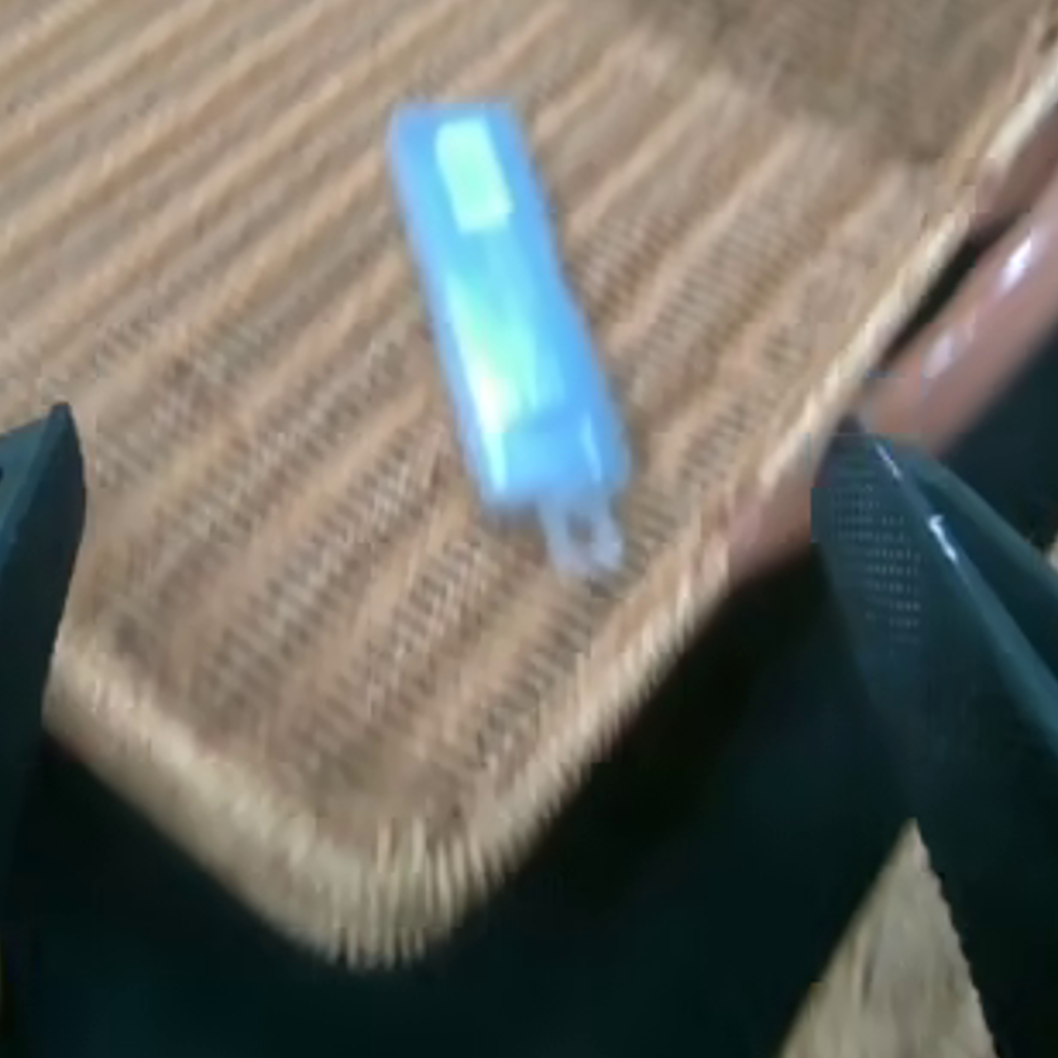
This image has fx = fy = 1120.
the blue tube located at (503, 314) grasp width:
36 millimetres
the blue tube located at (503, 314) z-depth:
271 millimetres
